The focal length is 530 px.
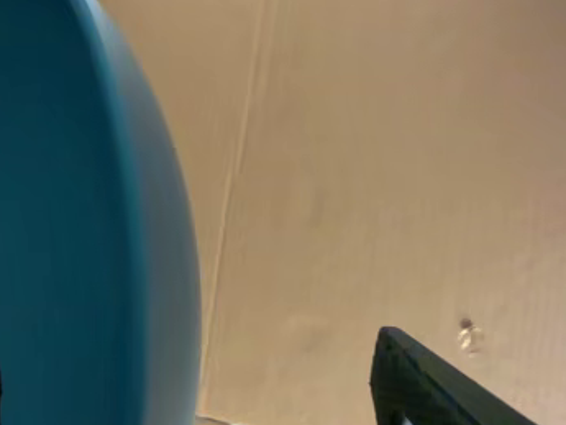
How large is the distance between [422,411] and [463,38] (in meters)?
0.423

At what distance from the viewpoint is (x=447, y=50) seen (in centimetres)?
44.4

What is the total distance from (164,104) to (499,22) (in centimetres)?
28.2

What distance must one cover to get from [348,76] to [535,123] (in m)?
0.143

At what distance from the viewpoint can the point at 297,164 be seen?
45.7 centimetres

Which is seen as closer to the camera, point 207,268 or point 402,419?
point 402,419

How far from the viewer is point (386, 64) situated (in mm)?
450

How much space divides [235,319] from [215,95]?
0.196 meters

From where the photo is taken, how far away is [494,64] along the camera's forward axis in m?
0.439

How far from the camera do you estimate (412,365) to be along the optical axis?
0.081m

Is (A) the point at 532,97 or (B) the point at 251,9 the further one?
(B) the point at 251,9

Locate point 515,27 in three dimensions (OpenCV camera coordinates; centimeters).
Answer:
(17.7, -14.4, 43.8)

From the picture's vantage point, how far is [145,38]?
1.576 ft

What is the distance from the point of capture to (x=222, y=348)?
1.521ft

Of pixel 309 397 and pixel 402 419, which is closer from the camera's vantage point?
pixel 402 419

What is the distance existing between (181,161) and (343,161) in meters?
0.142

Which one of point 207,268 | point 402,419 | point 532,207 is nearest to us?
point 402,419

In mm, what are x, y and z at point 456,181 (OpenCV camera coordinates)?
(132, -25, 440)

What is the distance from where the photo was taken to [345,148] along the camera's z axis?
1.484 feet

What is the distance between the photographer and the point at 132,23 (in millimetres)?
482

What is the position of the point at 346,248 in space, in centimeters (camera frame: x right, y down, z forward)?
(4.9, 2.9, 45.1)

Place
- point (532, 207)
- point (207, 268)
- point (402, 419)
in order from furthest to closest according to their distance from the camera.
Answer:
point (207, 268) → point (532, 207) → point (402, 419)

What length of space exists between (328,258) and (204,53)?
21.2cm
